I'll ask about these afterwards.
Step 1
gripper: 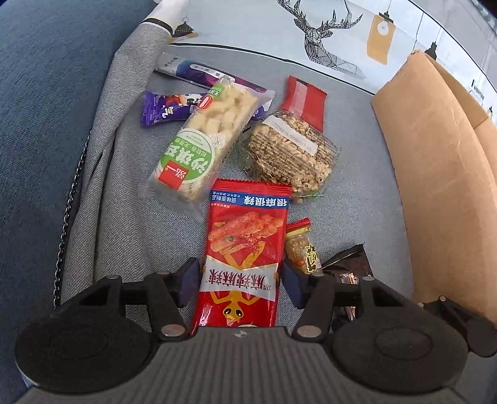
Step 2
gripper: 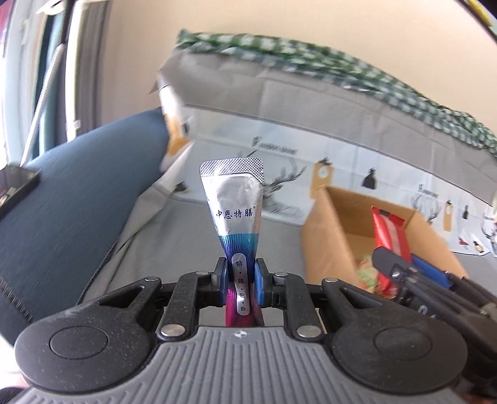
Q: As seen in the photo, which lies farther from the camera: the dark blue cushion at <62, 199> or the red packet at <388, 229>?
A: the dark blue cushion
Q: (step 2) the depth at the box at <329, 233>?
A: 35.0 centimeters
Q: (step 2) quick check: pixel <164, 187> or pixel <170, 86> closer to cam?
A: pixel <164, 187>
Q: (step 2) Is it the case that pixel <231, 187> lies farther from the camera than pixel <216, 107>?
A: no
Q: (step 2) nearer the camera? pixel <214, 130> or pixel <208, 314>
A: pixel <208, 314>
